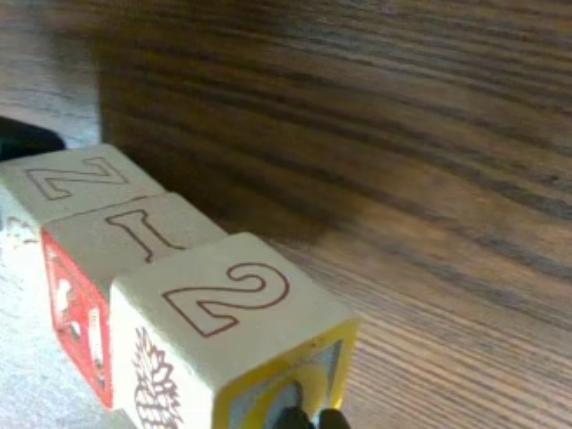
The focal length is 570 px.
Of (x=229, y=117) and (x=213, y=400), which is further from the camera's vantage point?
(x=229, y=117)

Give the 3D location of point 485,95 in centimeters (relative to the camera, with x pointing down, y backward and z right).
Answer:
(-2.1, -9.7, 3.5)

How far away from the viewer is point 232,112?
0.423 feet

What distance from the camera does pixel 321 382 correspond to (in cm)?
9.6

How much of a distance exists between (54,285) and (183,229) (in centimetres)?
2.8

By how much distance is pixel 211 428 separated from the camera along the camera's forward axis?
0.267 feet

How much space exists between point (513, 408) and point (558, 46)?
7.2 centimetres

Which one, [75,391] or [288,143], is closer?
[288,143]

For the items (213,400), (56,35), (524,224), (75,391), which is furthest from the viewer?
(75,391)

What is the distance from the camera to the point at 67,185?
0.129m

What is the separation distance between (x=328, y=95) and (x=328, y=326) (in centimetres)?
4.8

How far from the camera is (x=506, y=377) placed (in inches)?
4.47

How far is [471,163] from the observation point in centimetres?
10.3

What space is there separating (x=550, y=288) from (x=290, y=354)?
0.168 ft

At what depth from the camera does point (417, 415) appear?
0.130 metres

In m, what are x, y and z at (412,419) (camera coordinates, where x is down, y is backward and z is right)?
(0.048, -0.131, 0.030)

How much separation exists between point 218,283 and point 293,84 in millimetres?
46

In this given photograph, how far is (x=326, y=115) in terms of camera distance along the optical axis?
0.116 metres

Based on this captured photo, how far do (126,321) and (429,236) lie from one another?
60 mm

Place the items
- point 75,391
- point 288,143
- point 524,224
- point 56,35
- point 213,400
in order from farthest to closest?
point 75,391, point 56,35, point 288,143, point 524,224, point 213,400

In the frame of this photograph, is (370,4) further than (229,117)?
No

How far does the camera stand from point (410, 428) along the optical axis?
0.132m

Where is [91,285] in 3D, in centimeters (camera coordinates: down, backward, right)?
(1.3, -10.2, -3.4)
